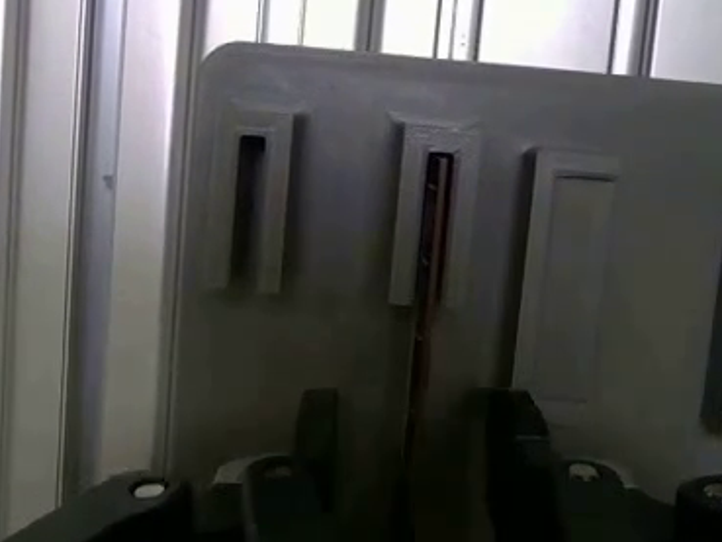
Q1. How far into the scene is the ram at [423, 317], counting from the camera?
1) 16.5 cm
2) 34.3 cm
3) 71.0 cm
4) 147.2 cm
A1. 1

Q2. What depth does the camera see point [711, 4] at?
1) 16.8 cm
2) 24.3 cm
A2. 1

Q3. I need the actual distance from the grey tray at [607, 112] to the ram at [423, 317], not the on-screen one.
1) 5.9 cm
2) 3.8 cm
3) 9.0 cm
4) 2.5 cm
A3. 1

